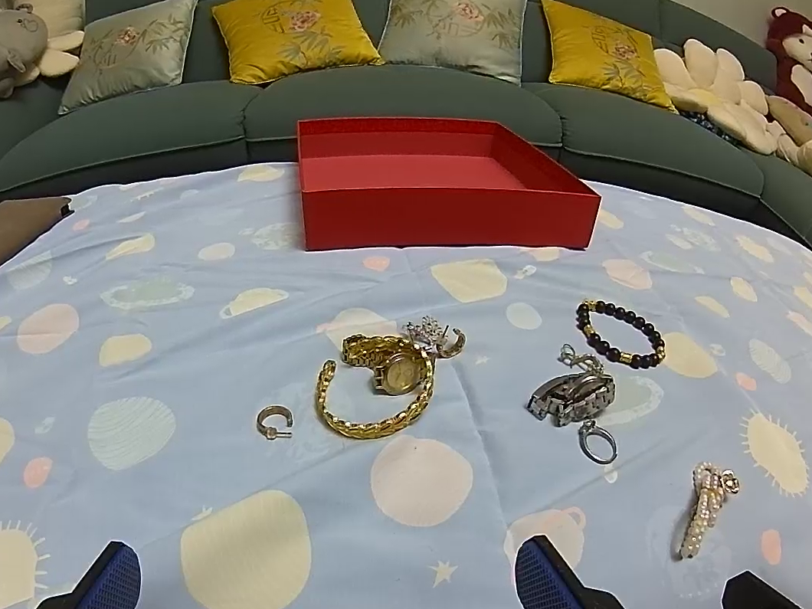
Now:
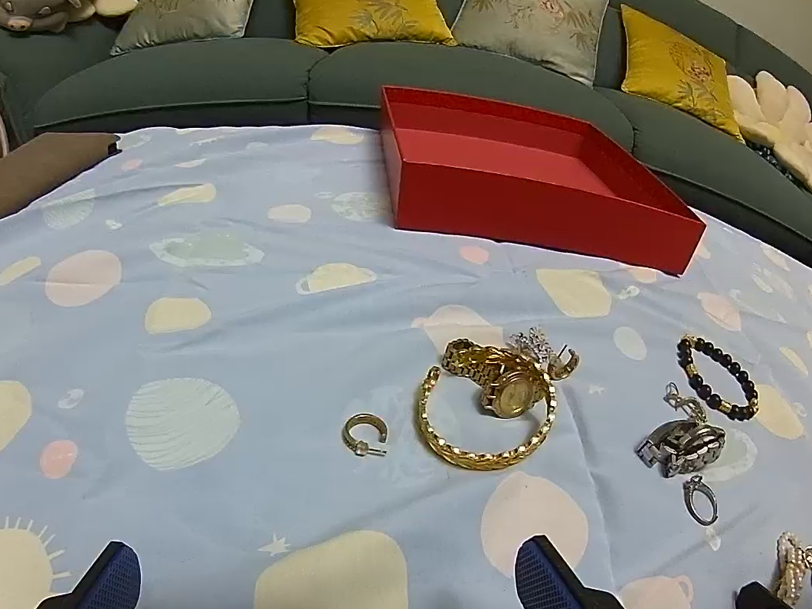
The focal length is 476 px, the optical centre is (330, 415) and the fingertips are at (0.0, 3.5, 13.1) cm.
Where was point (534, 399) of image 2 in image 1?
[421, 375]
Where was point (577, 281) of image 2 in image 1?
[471, 270]
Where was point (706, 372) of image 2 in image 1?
[605, 330]
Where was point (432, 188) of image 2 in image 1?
[334, 211]
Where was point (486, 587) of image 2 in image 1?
[378, 532]
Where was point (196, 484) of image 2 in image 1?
[143, 477]
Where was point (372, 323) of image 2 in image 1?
[283, 334]
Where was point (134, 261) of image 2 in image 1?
[88, 310]
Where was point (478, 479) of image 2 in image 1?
[368, 446]
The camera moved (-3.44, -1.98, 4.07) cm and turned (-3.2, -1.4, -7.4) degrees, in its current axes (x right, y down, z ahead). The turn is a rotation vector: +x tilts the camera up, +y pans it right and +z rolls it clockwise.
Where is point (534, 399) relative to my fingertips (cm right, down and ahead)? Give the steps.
In image 1: (421, 375)
Lens distortion: too large to triangulate
Depth by eye: about 19.5 cm
Right of the camera: about 9.0 cm
Down from the camera: about -0.7 cm
From the fingertips = (right, down, depth) - fingertips = (9.0, -0.7, 19.5) - (0.0, 3.5, 13.1) = (9.0, -4.2, 6.4) cm
Would closing now pinch that exact spot? no
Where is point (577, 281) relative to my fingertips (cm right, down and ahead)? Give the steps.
In image 1: (471, 270)
Lens distortion: too large to triangulate
Depth by eye: about 25.4 cm
Right of the camera: about 15.1 cm
Down from the camera: about -8.1 cm
From the fingertips = (right, down, depth) - fingertips = (15.1, -8.1, 25.4) - (0.0, 3.5, 13.1) = (15.1, -11.6, 12.3) cm
Would closing now pinch that exact spot? no
